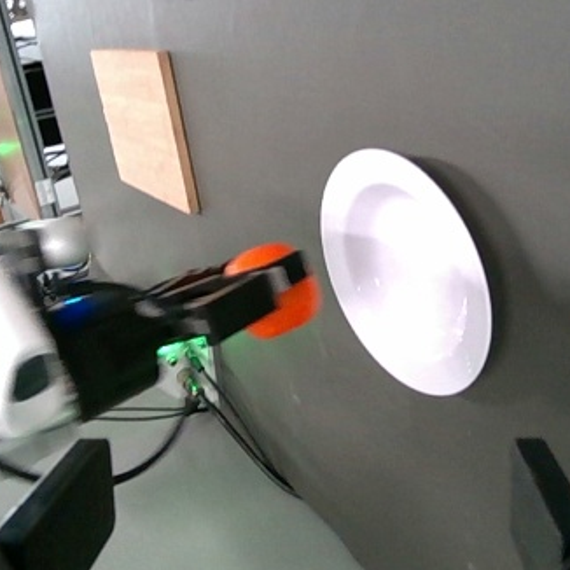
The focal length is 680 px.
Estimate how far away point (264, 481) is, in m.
1.052
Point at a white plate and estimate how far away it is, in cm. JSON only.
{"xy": [404, 268], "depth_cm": 60.6}
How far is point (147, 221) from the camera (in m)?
1.240
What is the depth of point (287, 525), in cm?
97.5
